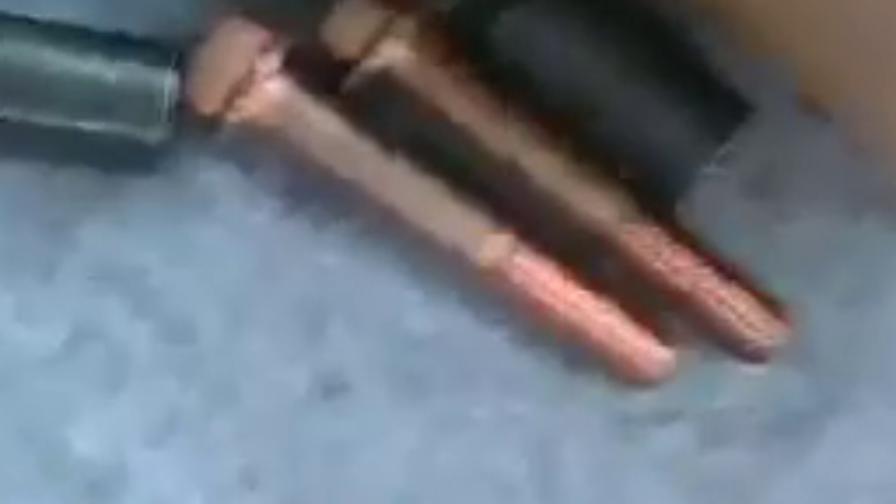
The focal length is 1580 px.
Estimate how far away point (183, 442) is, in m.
0.221
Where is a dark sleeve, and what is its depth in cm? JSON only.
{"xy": [43, 78], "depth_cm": 21.0}
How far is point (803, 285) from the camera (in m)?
0.225
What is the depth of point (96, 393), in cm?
22.1
